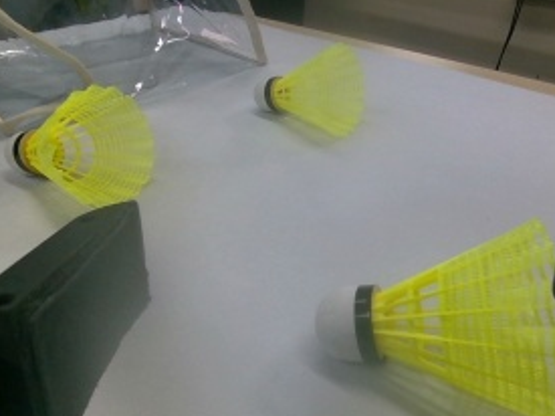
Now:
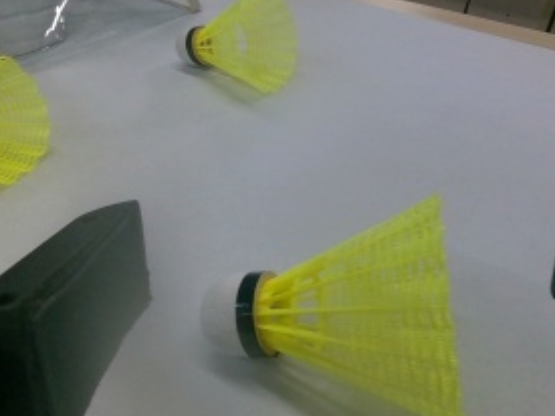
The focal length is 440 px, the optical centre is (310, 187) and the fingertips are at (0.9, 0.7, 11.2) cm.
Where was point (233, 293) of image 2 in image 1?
[350, 302]
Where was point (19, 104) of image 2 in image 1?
[129, 137]
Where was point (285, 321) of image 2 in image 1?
[400, 327]
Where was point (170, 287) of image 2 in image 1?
[275, 301]
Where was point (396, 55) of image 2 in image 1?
[451, 107]
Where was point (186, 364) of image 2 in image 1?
[297, 368]
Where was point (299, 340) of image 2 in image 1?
[411, 344]
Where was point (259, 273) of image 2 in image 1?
[370, 286]
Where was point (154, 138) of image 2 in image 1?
[242, 172]
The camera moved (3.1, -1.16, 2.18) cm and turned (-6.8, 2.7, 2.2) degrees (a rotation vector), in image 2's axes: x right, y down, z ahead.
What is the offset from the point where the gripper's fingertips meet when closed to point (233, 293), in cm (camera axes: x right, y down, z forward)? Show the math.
Match in image 1: (350, 302)
Lens distortion: small
Corrected for the turn = (350, 302) rotated by (6.8, -2.7, -2.2) degrees = (332, 246)
Shift in x = 332 - 233 = 99 px
Pixels from centre = 332 - 310 = 22 px
Depth = (focal length × move right - pixels from centre × move ahead) / shift = (440 × 3.1 - 22 × 2.18) / 99 = (1364 - 47.96) / 99 = 1316.04 / 99 = 13.3 cm
Right of the camera = (x - centre x) × depth / focal length = (233 - 310) × 13.3 / 440 = -2.3 cm
Down from the camera = (y - centre y) × depth / focal length = (293 - 187) × 13.3 / 440 = 3.2 cm
From the fingertips = (right, down, depth) - fingertips = (-2.3, 3.2, 13.3) - (0.9, 0.7, 11.2) = (-3.2, 2.5, 2.1) cm
Between the fingers? no
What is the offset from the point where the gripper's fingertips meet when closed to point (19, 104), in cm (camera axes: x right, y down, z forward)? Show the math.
Match in image 1: (129, 137)
Lens distortion: small
Corrected for the turn = (129, 137) rotated by (6.8, -2.7, -2.2) degrees = (97, 89)
Shift in x = 97 - 19 = 78 px
Pixels from centre = 97 - 310 = -213 px
Depth = (focal length × move right - pixels from centre × move ahead) / shift = (440 × 3.1 - (-213) × 2.18) / 78 = (1364 - (-464.34)) / 78 = 1828.34 / 78 = 23.4 cm
Right of the camera ≈ -15.7 cm
Down from the camera ≈ -4.4 cm
From the fingertips = (right, down, depth) - fingertips = (-15.7, -4.4, 23.4) - (0.9, 0.7, 11.2) = (-16.6, -5.1, 12.2) cm
Between the fingers? no
